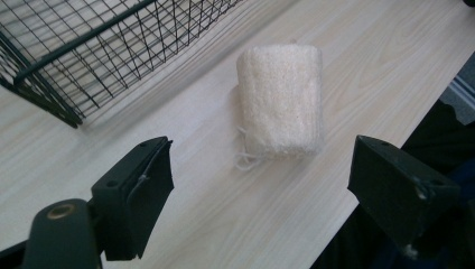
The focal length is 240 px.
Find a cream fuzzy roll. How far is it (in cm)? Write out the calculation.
Pixel: (279, 68)
Opposite edges: (277, 45), (286, 156)
Apparent span = √((286 − 277)² + (156 − 45)²) = 111 px
Real span ≈ 7.8 cm
Depth = focal length × real span ÷ apparent span = 240 × 7.8 ÷ 111 = 16.9 cm
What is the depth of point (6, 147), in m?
0.180
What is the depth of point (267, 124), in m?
0.164
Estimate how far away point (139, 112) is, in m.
0.204
